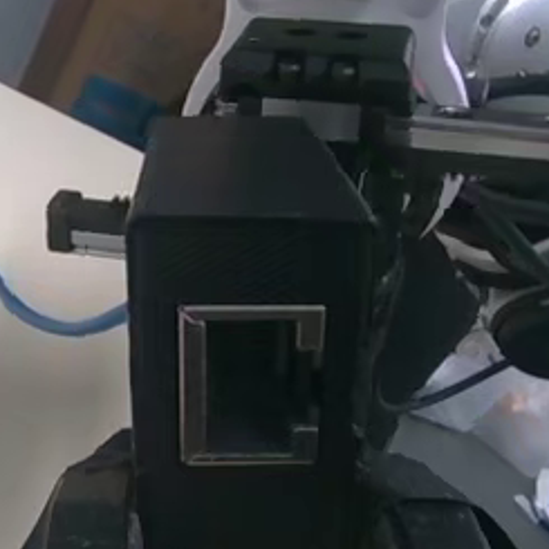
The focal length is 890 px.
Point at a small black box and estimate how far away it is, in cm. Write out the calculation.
Pixel: (249, 225)
Edges: (135, 440), (357, 440)
Span in pixels = 357 − 135 = 222 px
Real span ≈ 2.0 cm
Distance = focal length × real span ÷ span in pixels = 890 × 2.0 ÷ 222 = 8.0 cm
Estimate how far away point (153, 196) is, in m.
0.082
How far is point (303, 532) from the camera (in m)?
0.081
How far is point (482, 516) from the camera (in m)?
0.076
